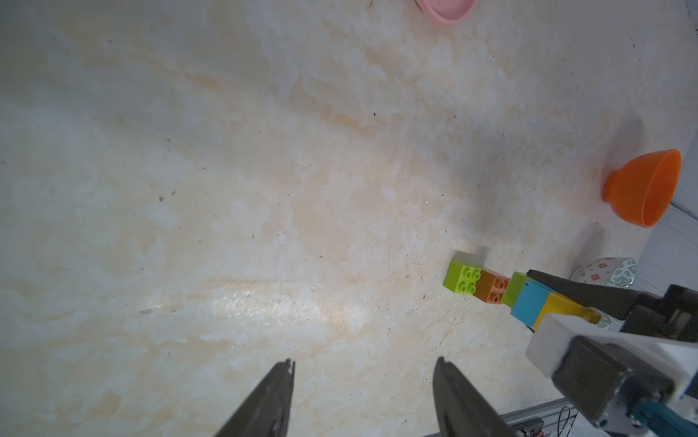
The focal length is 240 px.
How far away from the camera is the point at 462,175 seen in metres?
0.26

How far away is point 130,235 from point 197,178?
0.05m

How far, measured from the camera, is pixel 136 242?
15.7 centimetres

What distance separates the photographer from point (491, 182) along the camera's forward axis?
0.29 m

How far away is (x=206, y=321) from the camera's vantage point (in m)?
0.19

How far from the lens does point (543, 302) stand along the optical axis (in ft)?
0.72

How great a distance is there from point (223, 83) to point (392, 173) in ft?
0.47

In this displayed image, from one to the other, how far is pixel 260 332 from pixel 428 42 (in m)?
0.27

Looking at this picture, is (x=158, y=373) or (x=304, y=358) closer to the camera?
(x=158, y=373)

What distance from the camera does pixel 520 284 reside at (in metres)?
0.25

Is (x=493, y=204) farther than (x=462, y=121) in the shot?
Yes

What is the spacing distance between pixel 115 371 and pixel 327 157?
0.681 ft

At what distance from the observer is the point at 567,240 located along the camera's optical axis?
0.39 meters

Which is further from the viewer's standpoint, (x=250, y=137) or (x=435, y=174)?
(x=435, y=174)

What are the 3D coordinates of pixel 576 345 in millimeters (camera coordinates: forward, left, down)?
(144, -131, 64)

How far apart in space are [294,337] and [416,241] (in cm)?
14.8

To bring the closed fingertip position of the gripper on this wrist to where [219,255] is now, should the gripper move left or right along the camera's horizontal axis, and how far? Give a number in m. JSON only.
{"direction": "left", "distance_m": 0.101}

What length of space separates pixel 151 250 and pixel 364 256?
6.37 inches

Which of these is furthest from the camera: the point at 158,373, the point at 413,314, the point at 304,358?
the point at 413,314

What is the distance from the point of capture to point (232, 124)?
6.45 inches

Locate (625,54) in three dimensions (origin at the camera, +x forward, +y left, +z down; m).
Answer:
(0.339, -0.373, -0.229)

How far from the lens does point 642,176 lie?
351 mm

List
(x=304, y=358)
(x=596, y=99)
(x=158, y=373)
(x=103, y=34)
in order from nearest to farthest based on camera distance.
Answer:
(x=103, y=34) < (x=158, y=373) < (x=304, y=358) < (x=596, y=99)

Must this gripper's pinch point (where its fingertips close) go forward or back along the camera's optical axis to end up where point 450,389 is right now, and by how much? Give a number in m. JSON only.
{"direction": "back", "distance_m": 0.019}

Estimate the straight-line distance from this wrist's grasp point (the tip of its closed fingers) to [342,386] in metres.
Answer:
0.20

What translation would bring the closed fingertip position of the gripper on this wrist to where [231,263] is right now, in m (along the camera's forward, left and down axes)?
(0.090, 0.095, -0.026)

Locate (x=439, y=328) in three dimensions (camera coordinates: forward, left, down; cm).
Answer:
(30.8, -10.5, 11.6)
